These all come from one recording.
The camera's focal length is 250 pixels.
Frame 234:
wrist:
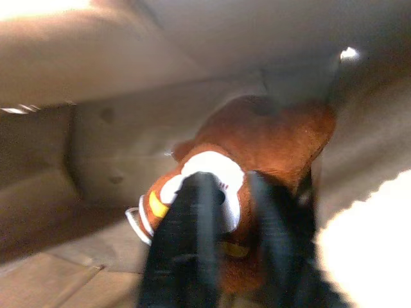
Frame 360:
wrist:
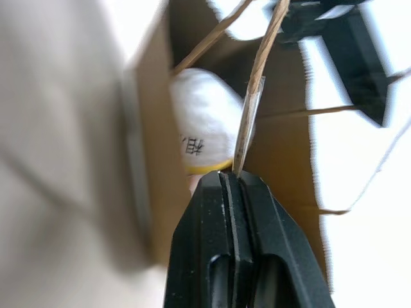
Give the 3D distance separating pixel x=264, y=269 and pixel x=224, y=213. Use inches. Around 0.6in, point to point.
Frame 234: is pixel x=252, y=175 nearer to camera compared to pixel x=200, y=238 no
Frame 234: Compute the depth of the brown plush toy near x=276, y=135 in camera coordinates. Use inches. About 4.6in.
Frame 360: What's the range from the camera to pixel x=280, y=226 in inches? I'd say 2.4in.
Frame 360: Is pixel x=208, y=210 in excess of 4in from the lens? no
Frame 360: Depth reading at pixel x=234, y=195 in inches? Roughly 2.8in.
